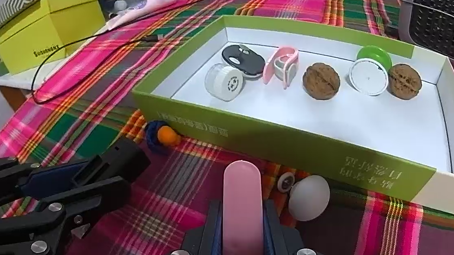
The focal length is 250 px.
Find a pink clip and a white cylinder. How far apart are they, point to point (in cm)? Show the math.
Pink clip: pixel (241, 209), depth: about 10.7 cm
White cylinder: pixel (224, 82), depth: about 18.6 cm
Gap across the image: about 7.6 cm
Depth gap = 18.6 - 10.7 = 7.9 cm
Total distance = sqrt(gap across the image^2 + depth gap^2) = sqrt(7.6^2 + 7.9^2) = 11.0 cm
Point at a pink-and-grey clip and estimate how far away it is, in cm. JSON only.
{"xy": [281, 66], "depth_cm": 21.0}
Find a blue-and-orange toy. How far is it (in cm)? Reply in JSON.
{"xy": [161, 136], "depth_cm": 16.5}
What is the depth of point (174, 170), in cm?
16.7
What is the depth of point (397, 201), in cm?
12.6
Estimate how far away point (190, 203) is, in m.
0.15
